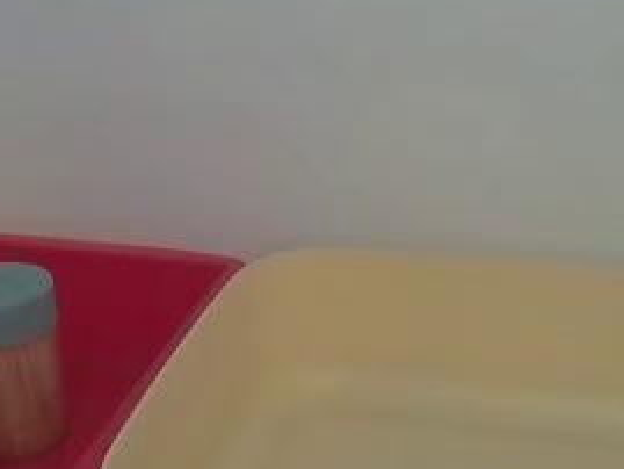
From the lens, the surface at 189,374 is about 14.7 inches away.
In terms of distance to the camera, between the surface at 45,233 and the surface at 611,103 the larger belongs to the surface at 45,233.
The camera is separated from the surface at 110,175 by 21.8 inches.
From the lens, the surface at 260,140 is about 20.7 inches away.
